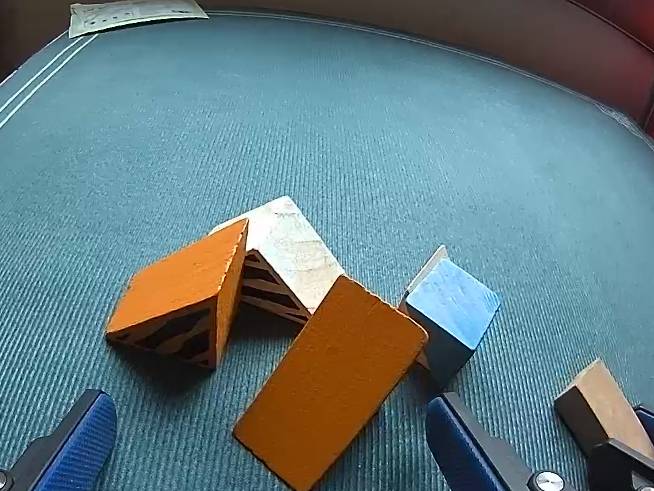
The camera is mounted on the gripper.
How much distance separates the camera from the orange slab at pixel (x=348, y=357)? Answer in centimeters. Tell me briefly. Roughly 10.8 cm from the viewpoint.
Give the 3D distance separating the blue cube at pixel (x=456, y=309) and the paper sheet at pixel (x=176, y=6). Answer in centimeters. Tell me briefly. Just about 43.9 cm.
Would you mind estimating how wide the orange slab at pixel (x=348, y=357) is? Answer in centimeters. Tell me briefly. Around 3.0 cm across.
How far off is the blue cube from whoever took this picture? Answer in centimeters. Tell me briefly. Its depth is about 12.4 cm.
